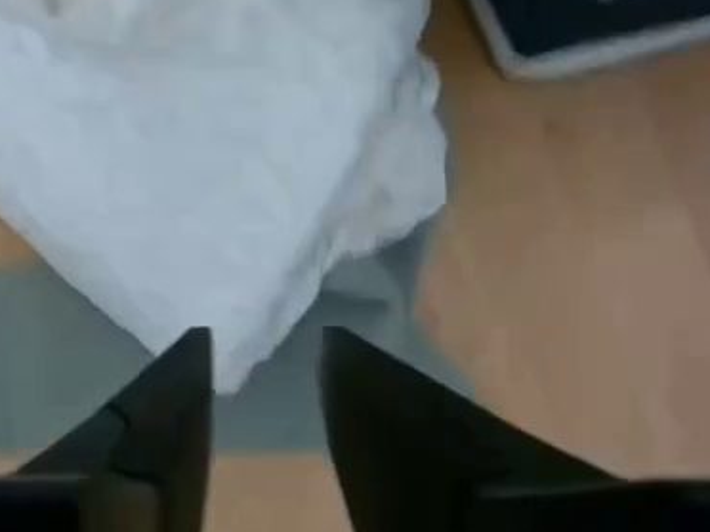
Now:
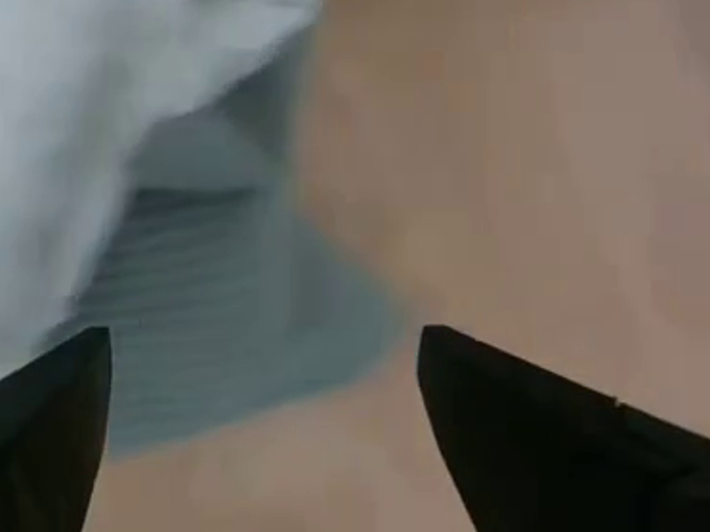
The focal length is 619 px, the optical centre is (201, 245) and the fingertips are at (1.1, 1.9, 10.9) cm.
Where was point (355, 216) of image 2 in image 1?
[455, 329]
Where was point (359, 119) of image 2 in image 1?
[467, 274]
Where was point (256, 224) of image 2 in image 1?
[390, 326]
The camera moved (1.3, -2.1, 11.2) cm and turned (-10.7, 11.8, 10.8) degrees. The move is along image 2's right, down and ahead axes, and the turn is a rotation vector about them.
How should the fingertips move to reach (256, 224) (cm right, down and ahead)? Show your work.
Same point in image 1: (390, 326)
Lens distortion: small
With the camera's turn undone = (390, 326) rotated by (10.7, -11.8, -10.8) degrees = (258, 186)
Parallax in y = 186 - 224 = -38 px
Pixels from centre = 186 - 245 = -59 px
Depth = (focal length * move down - pixels from centre * move ahead) / parallax = (619 * (-2.1) - (-59) * 11.2) / (-38) = (-1299.9 - (-660.8)) / (-38) = -639.1 / (-38) = 16.8 cm
Right of the camera = (x - centre x) * depth / focal length = (256 - 201) * 16.8 / 619 = 1.5 cm
Down from the camera = (y - centre y) * depth / focal length = (224 - 245) * 16.8 / 619 = -0.6 cm
Offset = (right, down, depth) - fingertips = (1.5, -0.6, 16.8) - (1.1, 1.9, 10.9) = (0.4, -2.5, 5.9) cm
Is that point where the fingertips would close? no
